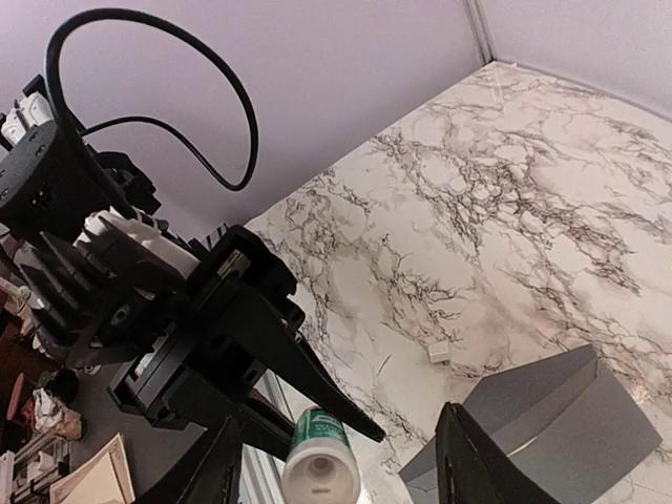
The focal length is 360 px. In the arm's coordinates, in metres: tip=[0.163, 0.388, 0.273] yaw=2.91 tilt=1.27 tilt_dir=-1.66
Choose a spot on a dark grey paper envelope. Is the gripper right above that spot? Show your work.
Dark grey paper envelope: at (568, 424)
Where the gripper would land: (331, 433)
Error right in the image ≈ 0.113 m
Error up in the image ≈ 0.033 m
Image right, in the arm's axes = (cos(yaw), sin(yaw)) = (cos(2.91), sin(2.91)) = (-0.973, 0.230)
Image up, in the arm's axes = (-sin(yaw), cos(yaw)) = (-0.230, -0.973)
Move = error right · image right + error up · image up = 0.113 · (-0.973, 0.230) + 0.033 · (-0.230, -0.973) = (-0.118, -0.006) m
Goal = tip + move = (0.163, 0.388) + (-0.118, -0.006) = (0.045, 0.382) m
Distance to move = √((-0.118)² + (-0.006)²) = 0.118 m
Lined up (within 0.02 m)? 0.118 ≥ 0.02, so no
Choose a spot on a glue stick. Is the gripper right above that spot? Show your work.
Glue stick: at (320, 473)
Where the gripper would land: (331, 433)
Error right in the image ≈ -0.001 m
Error up in the image ≈ -0.013 m
Image right, in the arm's axes = (cos(yaw), sin(yaw)) = (cos(2.91), sin(2.91)) = (-0.973, 0.230)
Image up, in the arm's axes = (-sin(yaw), cos(yaw)) = (-0.230, -0.973)
Move = error right · image right + error up · image up = -0.001 · (-0.973, 0.230) + (-0.013) · (-0.230, -0.973) = (0.004, 0.012) m
Goal = tip + move = (0.163, 0.388) + (0.004, 0.012) = (0.167, 0.400) m
Distance to move = √(0.004² + 0.012²) = 0.013 m
Lined up (within 0.02 m)? 0.013 < 0.02, so yes
